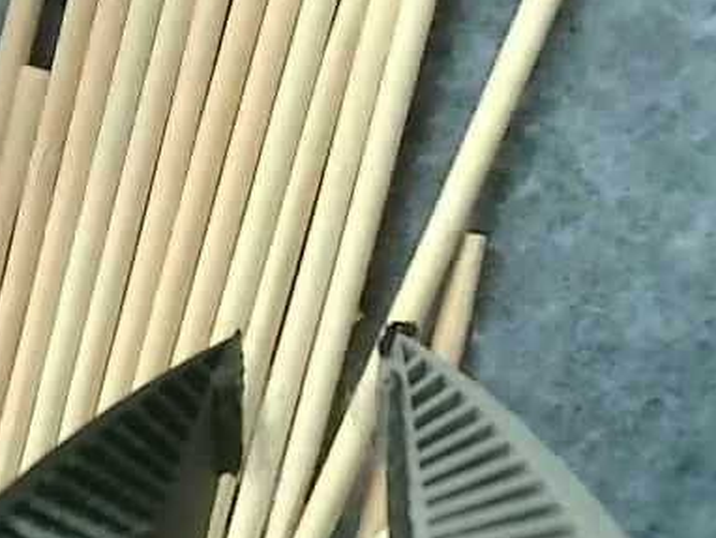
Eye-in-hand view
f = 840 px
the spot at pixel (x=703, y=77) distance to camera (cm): 14.1
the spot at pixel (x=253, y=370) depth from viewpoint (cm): 15.0
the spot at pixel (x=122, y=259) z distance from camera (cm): 14.9
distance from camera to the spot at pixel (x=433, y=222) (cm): 14.5
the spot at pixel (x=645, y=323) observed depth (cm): 14.9
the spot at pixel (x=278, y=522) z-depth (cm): 15.5
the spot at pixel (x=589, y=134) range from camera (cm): 14.4
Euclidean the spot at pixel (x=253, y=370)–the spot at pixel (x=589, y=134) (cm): 7.0
